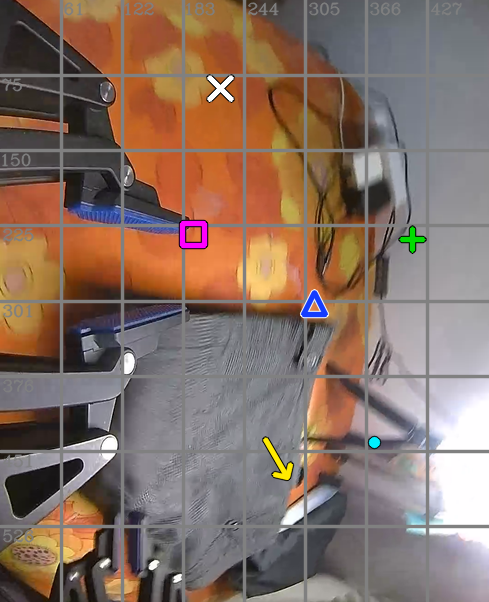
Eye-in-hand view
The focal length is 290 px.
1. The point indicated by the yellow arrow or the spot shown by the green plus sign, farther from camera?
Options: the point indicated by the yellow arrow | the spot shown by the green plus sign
the spot shown by the green plus sign
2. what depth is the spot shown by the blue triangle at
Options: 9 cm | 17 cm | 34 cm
34 cm
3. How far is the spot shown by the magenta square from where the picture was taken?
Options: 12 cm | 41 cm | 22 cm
22 cm
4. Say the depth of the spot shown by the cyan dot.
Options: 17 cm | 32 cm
32 cm
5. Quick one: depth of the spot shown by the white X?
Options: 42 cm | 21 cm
21 cm
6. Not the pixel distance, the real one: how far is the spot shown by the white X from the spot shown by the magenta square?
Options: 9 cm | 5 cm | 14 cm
14 cm
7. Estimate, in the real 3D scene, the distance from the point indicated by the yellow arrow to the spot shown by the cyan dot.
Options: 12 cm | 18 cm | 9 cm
12 cm
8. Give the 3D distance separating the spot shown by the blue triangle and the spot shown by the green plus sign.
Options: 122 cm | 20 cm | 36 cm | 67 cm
20 cm
